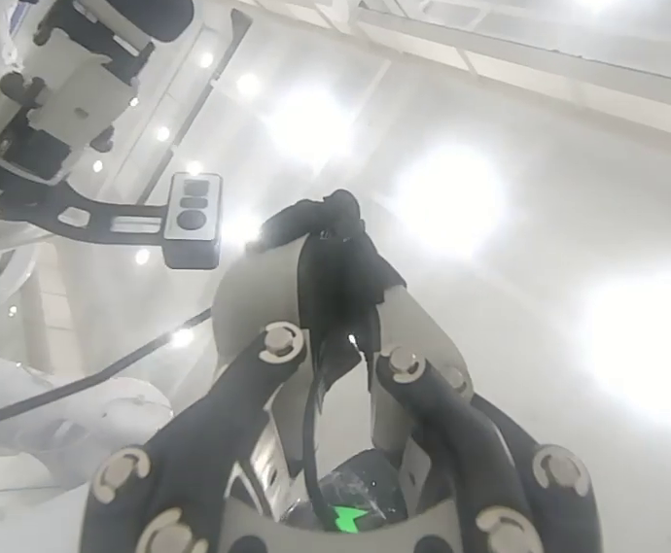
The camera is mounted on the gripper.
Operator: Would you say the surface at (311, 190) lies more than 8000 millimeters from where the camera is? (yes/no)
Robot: no
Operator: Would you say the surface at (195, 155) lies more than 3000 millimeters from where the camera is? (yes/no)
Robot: yes
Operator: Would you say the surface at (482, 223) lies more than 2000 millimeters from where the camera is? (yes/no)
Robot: yes
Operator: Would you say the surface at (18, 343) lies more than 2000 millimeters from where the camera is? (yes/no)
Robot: yes
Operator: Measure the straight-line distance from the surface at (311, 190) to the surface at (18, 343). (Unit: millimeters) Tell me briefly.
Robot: The real-world distance between the surface at (311, 190) and the surface at (18, 343) is approximately 4005 millimeters.
